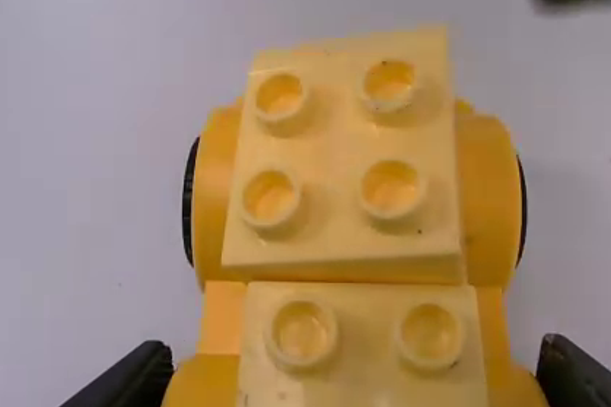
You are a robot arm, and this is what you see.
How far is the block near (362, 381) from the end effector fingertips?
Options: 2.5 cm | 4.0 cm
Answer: 2.5 cm
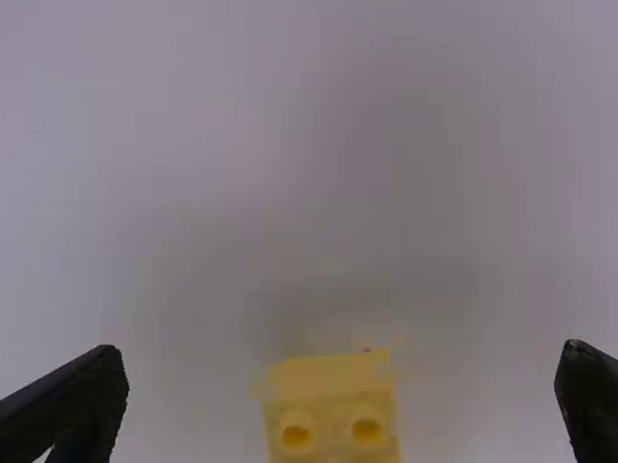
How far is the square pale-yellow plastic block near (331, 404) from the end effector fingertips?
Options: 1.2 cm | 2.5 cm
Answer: 1.2 cm
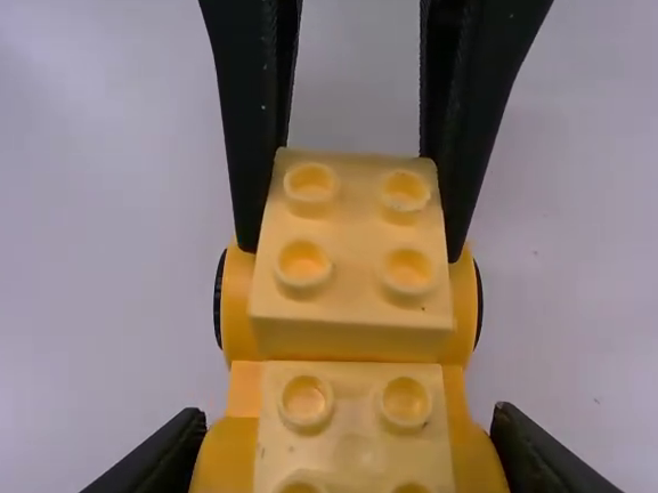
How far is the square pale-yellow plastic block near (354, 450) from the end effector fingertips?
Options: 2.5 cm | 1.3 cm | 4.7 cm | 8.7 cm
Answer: 2.5 cm
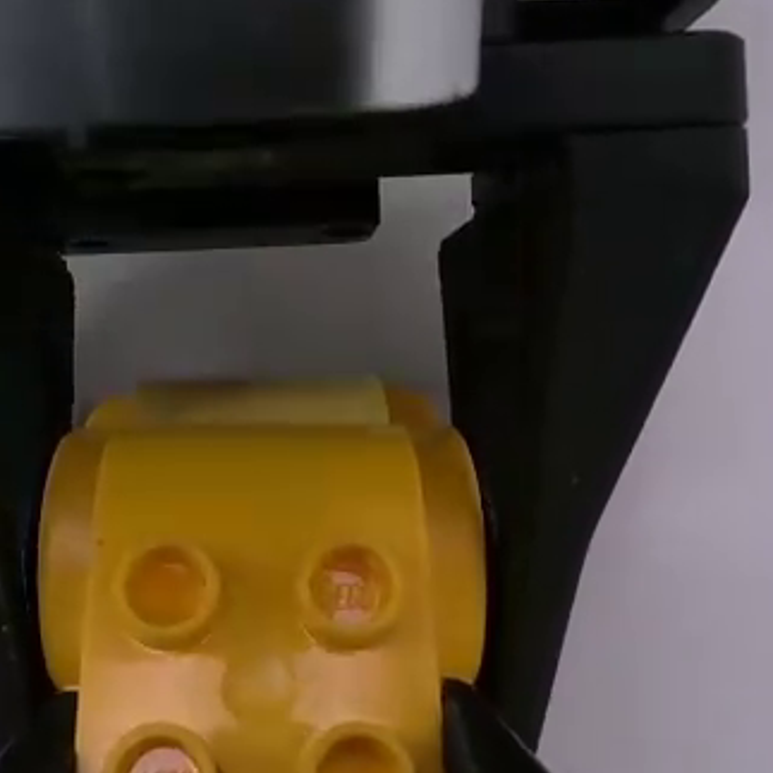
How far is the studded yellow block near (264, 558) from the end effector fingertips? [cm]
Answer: 2.0 cm
